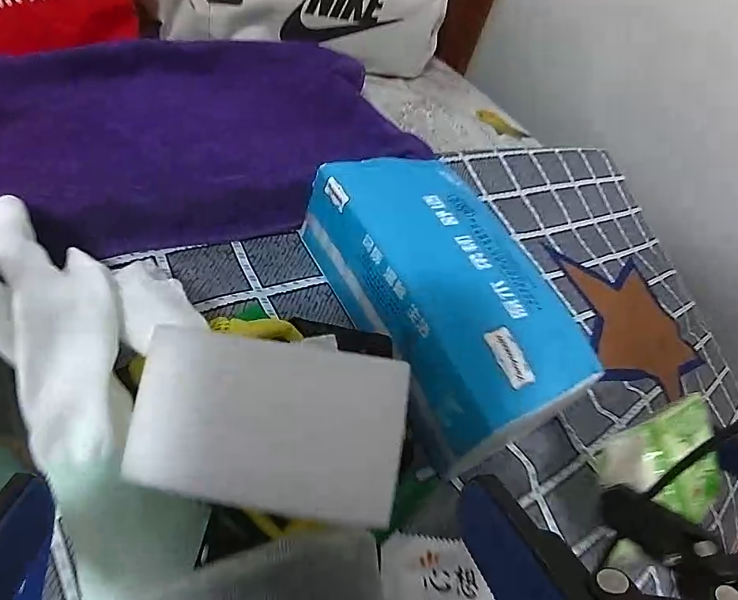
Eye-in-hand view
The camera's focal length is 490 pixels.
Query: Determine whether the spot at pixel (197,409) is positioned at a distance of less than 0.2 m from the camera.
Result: yes
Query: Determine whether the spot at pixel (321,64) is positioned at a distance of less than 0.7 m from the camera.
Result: yes
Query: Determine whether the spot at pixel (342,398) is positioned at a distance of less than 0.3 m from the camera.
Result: yes
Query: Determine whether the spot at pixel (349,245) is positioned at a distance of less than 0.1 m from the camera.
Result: no
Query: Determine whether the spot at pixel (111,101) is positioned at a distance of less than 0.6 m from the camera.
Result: yes
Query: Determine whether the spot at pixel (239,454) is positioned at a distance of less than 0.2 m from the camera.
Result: yes
